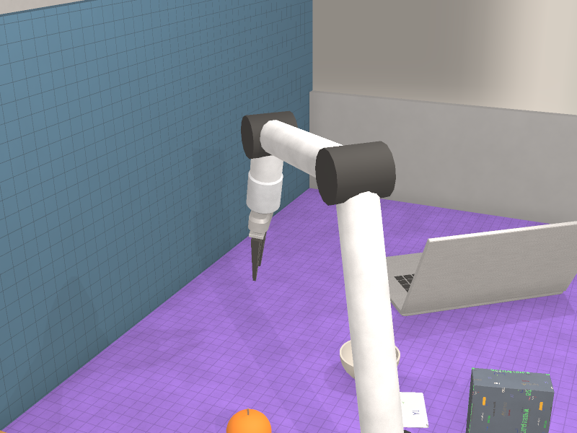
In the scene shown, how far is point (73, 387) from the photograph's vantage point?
1.212m

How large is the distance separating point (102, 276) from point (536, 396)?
2.381ft

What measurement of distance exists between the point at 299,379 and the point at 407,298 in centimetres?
26.9

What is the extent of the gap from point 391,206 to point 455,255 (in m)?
0.639

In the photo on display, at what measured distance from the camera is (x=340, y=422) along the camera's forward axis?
3.681 feet

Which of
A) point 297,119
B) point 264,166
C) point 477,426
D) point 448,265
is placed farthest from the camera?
point 297,119

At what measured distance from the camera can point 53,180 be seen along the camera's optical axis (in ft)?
3.721

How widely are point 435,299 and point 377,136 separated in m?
0.637

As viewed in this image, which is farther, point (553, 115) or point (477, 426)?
point (553, 115)

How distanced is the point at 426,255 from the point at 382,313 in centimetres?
45.1

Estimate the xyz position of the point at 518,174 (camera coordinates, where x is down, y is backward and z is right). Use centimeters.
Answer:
(-10.0, -179.8, 54.3)

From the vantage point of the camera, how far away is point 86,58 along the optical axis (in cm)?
116.0

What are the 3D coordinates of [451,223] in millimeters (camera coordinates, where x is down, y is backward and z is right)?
(16, -1816, 390)

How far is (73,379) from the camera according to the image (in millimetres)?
1233

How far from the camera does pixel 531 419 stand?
0.903 metres

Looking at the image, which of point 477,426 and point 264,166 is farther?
point 264,166

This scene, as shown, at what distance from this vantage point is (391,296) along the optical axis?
57.27 inches

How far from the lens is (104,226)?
1.262 metres

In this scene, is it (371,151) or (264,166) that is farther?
(264,166)

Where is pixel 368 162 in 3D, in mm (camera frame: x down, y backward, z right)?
(-58, -821, 87)

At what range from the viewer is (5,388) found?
1108mm

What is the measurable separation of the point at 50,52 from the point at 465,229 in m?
1.060

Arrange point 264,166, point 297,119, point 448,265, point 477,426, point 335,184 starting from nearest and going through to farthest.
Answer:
point 335,184 < point 477,426 < point 264,166 < point 448,265 < point 297,119
